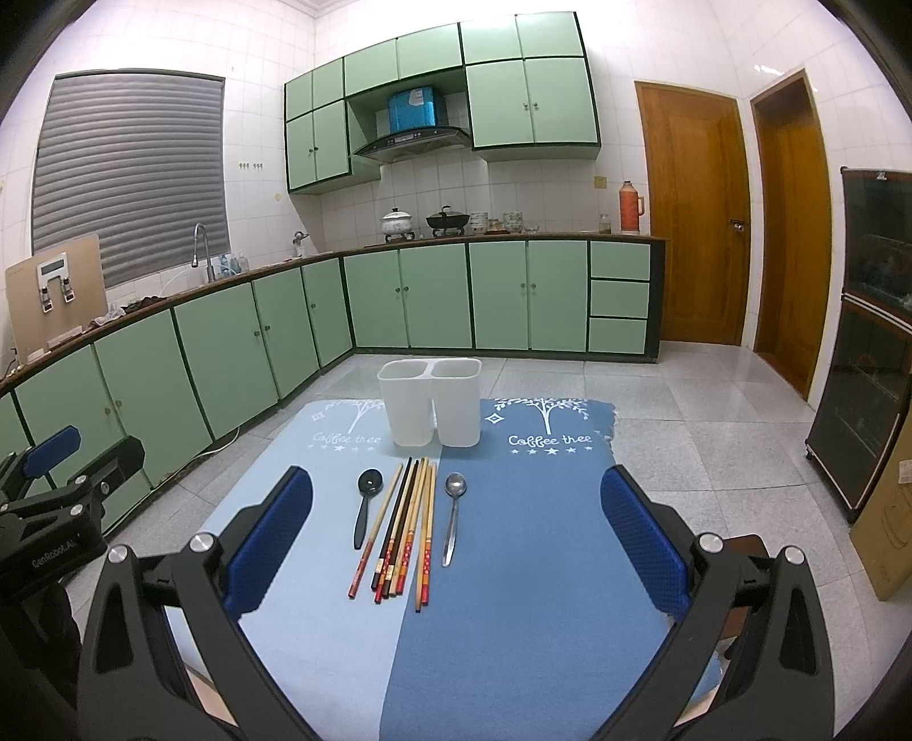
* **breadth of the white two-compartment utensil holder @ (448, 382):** 142 millimetres
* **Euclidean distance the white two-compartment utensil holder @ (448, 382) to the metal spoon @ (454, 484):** 142 millimetres
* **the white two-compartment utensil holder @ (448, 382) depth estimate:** 490 millimetres
